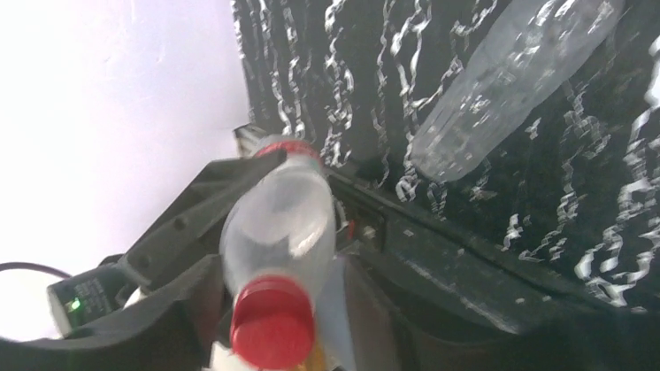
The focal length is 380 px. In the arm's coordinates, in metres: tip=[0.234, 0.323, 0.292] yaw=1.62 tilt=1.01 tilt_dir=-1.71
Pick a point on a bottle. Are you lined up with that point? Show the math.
Bottle: pixel (546, 34)
Spot straight below the gripper: (283, 261)
Error right in the picture: about -0.037 m, after correcting for the viewing angle (in raw pixels, the point is right of the landing spot)
Error up in the picture: about 0.042 m
Picture right, in the arm's axes = (cos(yaw), sin(yaw)) = (cos(1.62), sin(1.62)) = (-0.049, 0.999)
Picture up, in the arm's axes = (-sin(yaw), cos(yaw)) = (-0.999, -0.049)
Move = error right * picture right + error up * picture up = -0.037 * (-0.049, 0.999) + 0.042 * (-0.999, -0.049) = (-0.040, -0.039) m
Target = tip + move = (0.234, 0.323) + (-0.040, -0.039) = (0.194, 0.284) m
Distance to move = sqrt((-0.040)^2 + (-0.039)^2) = 0.056 m
Lined up (within 0.02 m)? 0.056 >= 0.02, so no
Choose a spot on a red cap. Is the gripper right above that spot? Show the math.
Red cap: pixel (272, 333)
Spot straight below the gripper: (283, 261)
Error right in the picture: about 0.020 m, after correcting for the viewing angle (in raw pixels, the point is left of the landing spot)
Error up in the picture: about -0.009 m
Picture right, in the arm's axes = (cos(yaw), sin(yaw)) = (cos(1.62), sin(1.62)) = (-0.049, 0.999)
Picture up, in the arm's axes = (-sin(yaw), cos(yaw)) = (-0.999, -0.049)
Move = error right * picture right + error up * picture up = 0.020 * (-0.049, 0.999) + (-0.009) * (-0.999, -0.049) = (0.008, 0.020) m
Target = tip + move = (0.234, 0.323) + (0.008, 0.020) = (0.242, 0.343) m
Distance to move = sqrt(0.008^2 + 0.020^2) = 0.022 m
Lined up (within 0.02 m)? 0.022 >= 0.02, so no
